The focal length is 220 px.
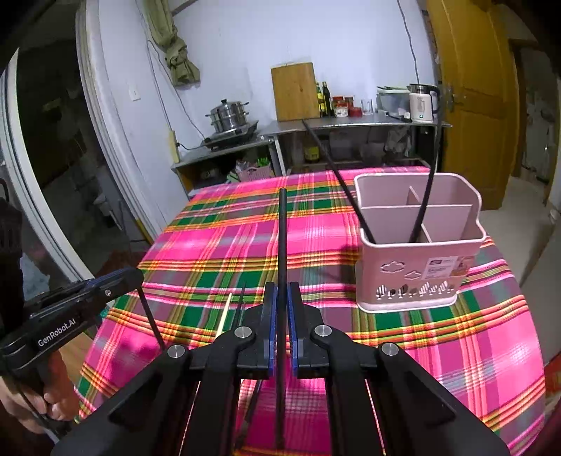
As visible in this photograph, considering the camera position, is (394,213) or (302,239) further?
(302,239)

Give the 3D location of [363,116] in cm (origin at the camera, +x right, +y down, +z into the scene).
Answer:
(55.8, -79.4, 120.3)

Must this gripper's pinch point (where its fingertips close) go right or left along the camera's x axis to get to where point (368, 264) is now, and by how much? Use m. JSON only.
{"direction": "right", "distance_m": 0.089}

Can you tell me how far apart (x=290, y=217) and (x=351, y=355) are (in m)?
0.387

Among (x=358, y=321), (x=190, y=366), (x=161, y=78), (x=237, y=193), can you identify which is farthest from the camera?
(x=161, y=78)

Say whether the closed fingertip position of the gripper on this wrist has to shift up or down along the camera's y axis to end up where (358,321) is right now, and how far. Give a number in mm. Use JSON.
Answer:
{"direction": "down", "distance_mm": 69}

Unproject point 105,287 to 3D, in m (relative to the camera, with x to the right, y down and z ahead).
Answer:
(-0.138, 0.041, 0.126)

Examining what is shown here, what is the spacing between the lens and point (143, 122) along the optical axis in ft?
3.366

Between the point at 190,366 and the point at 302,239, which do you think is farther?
the point at 302,239

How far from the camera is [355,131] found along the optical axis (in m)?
1.366

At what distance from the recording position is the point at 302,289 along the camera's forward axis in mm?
301

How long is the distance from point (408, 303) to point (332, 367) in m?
0.221

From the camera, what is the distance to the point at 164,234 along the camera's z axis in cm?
52.0

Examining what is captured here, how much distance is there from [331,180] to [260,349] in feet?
1.759

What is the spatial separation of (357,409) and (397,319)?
22.4 cm

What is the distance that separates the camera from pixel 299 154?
1502mm

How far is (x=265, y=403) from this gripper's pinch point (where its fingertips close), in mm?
156

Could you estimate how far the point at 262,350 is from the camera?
0.072m

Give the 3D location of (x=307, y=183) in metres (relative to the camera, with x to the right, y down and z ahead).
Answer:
(0.075, -0.138, 0.561)

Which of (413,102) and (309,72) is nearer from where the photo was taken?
(413,102)

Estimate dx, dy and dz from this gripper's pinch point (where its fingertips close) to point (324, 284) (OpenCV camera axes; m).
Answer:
(0.063, 0.032, 0.166)

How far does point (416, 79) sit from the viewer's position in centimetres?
105.4

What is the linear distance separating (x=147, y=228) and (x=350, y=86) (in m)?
1.787

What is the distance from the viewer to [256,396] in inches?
7.48

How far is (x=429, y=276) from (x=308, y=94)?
150.8cm

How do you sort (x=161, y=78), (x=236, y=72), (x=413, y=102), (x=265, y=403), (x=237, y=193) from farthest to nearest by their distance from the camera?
(x=236, y=72) > (x=161, y=78) > (x=413, y=102) > (x=237, y=193) > (x=265, y=403)

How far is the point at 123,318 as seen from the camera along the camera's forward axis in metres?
0.311
